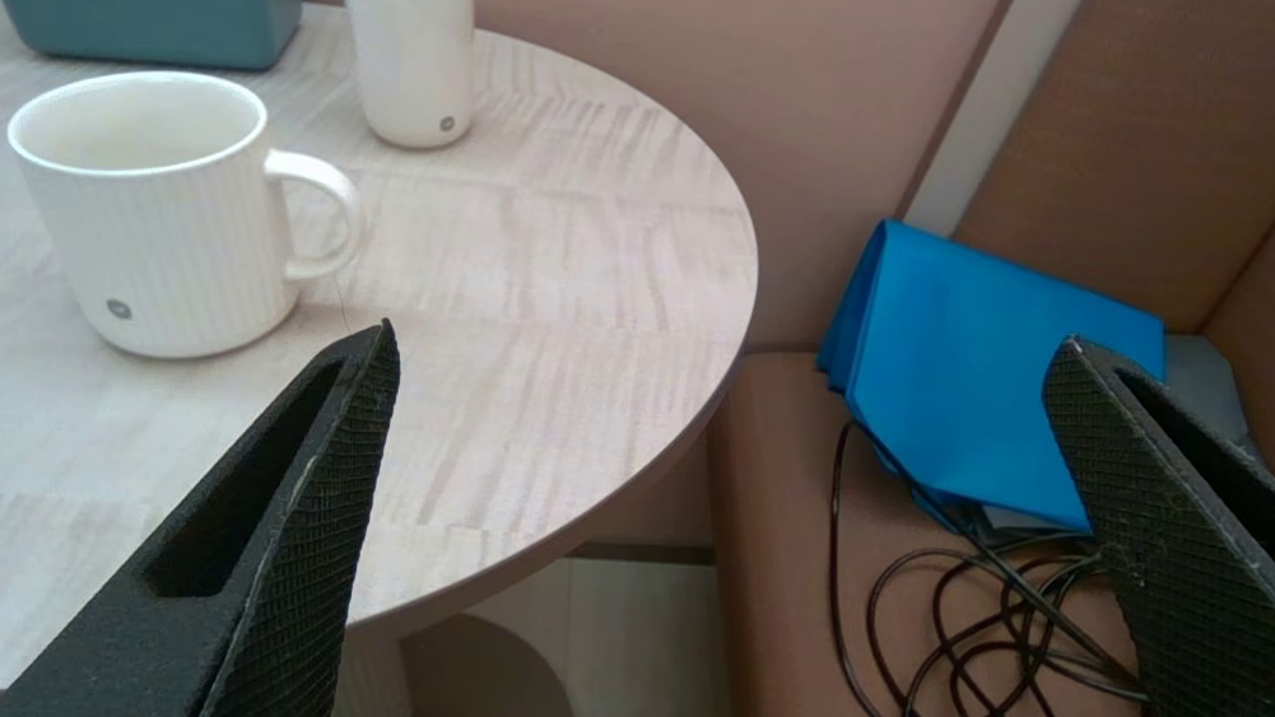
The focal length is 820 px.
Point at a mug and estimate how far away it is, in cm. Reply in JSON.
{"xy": [161, 204], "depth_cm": 30.4}
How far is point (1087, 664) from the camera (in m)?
0.617
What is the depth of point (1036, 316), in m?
0.723
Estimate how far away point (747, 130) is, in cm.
76.9
